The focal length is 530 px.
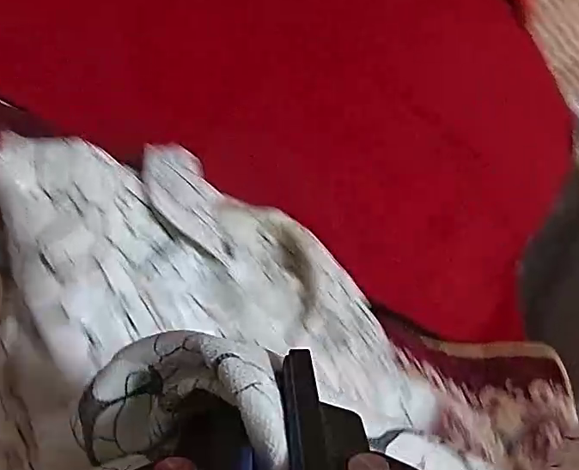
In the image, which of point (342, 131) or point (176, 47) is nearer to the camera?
point (176, 47)

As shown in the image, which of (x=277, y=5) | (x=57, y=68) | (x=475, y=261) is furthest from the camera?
(x=475, y=261)

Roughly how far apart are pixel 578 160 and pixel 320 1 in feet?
3.06

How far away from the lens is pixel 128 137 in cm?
53.0

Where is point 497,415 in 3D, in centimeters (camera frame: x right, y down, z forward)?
(36.7, 31.6, 83.8)

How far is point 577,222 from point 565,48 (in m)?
0.45

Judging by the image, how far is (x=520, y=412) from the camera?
33.08 inches

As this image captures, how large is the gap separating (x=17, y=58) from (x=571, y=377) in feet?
4.29

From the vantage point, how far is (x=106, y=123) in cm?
51.5

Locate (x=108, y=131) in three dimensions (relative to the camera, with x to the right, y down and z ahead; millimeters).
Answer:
(-187, -107, 518)

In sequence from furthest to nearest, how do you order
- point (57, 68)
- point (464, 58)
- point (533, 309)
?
1. point (533, 309)
2. point (464, 58)
3. point (57, 68)

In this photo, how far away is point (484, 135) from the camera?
2.716 ft

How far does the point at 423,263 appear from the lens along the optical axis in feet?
2.70

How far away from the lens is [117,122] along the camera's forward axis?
0.52 m

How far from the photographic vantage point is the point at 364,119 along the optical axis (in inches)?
27.60

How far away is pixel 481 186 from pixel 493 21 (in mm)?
279

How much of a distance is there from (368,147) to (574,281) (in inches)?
33.15

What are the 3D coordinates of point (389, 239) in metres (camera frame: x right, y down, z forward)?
(0.147, 0.007, 0.768)

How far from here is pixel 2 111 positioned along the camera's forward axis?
1.363 ft

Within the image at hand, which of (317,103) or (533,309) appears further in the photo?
(533,309)

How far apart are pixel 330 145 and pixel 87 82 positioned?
1.054 ft

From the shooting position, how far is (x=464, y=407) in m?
0.80
